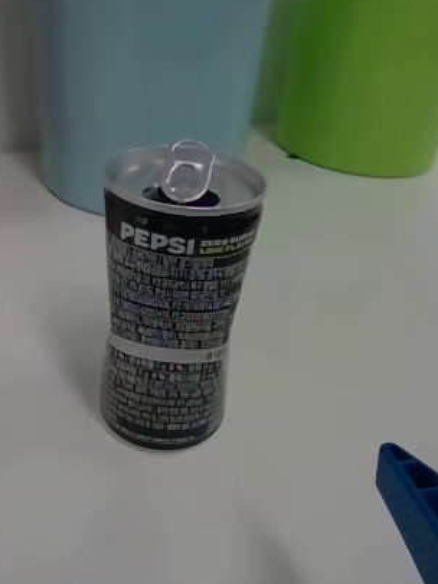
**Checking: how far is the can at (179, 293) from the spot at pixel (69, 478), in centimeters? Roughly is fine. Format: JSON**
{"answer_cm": 8}

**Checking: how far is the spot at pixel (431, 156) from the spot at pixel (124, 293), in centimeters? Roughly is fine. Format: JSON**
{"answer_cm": 41}

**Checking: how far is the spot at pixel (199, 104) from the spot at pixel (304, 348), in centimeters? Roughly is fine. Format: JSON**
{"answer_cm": 17}

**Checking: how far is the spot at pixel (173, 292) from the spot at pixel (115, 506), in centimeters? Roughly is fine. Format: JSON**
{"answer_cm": 8}

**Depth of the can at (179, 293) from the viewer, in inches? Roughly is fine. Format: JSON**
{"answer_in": 7}

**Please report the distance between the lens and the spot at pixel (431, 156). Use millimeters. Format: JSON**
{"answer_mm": 511}

